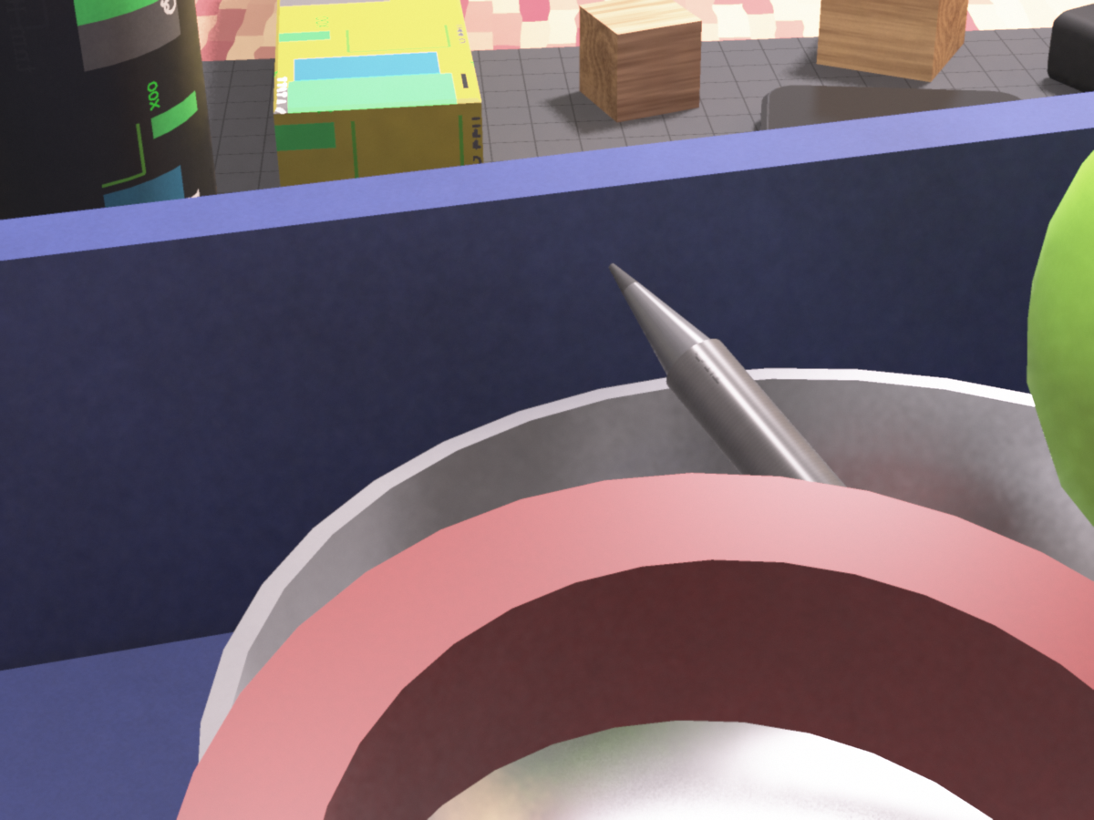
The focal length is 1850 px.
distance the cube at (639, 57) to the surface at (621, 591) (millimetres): 333
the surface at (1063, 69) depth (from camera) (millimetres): 503
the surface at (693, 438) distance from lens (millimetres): 274
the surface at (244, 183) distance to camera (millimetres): 461
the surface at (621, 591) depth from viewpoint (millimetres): 170
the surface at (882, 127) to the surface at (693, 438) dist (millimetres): 64
